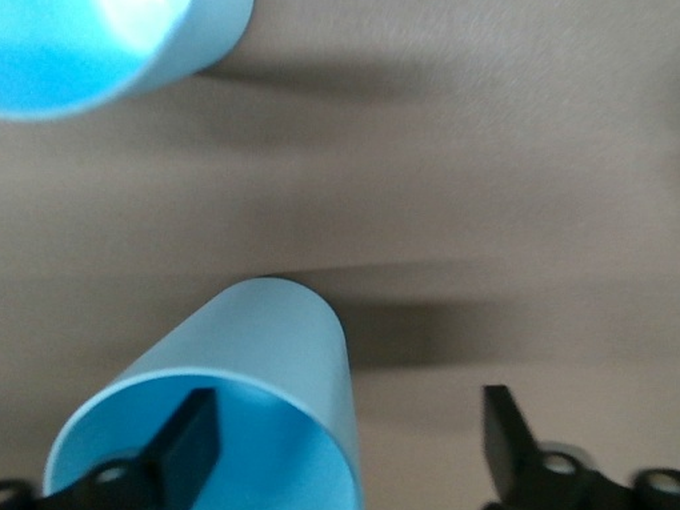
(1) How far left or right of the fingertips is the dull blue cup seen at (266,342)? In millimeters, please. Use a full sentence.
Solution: Compared with the fingertips, the dull blue cup seen at (266,342) sits off to the side by 21 mm to the left.
